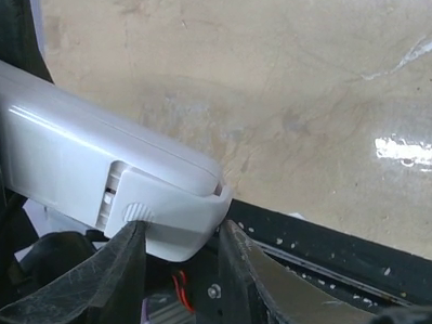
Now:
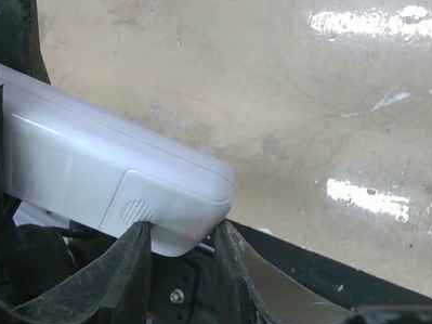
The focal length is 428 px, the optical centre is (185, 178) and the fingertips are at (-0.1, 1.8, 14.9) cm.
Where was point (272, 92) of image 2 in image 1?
[284, 63]
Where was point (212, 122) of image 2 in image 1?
[228, 105]
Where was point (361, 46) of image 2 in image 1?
out of view
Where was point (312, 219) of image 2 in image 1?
[344, 199]
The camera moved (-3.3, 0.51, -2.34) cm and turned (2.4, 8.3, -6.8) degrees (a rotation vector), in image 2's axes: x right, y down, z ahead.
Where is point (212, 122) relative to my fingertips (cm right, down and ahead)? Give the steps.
Match in image 1: (228, 105)
Lens distortion: small
Corrected for the turn = (228, 105) rotated by (-2.4, -8.3, 6.8) degrees = (173, 126)
Shift in x = 173 − 212 = -39 px
Pixels from centre = 173 − 185 = -12 px
Depth = (focal length × move right − pixels from centre × move ahead) / shift = (428 × (-3.3) − (-12) × (-2.34)) / (-39) = (-1412.4 − 28.08) / (-39) = -1440.48 / (-39) = 36.9 cm
Right of the camera = (x − centre x) × depth / focal length = (212 − 185) × 36.9 / 428 = 2.3 cm
Down from the camera = (y − centre y) × depth / focal length = (122 − 178) × 36.9 / 428 = -4.8 cm
From the fingertips = (right, down, depth) − fingertips = (2.3, -4.8, 36.9) − (-0.1, 1.8, 14.9) = (2.4, -6.6, 22.0) cm
Is that point where the fingertips would close? no
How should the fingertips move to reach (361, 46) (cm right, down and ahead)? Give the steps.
Match in image 1: out of view, so can't triangulate
Depth by eye ≈ 28.1 cm
Right of the camera ≈ 11.7 cm
Down from the camera ≈ -8.8 cm
From the fingertips = (right, down, depth) − fingertips = (11.7, -8.8, 28.1) − (-0.1, 1.8, 14.9) = (11.8, -10.6, 13.2) cm
Is that point where the fingertips would close? no
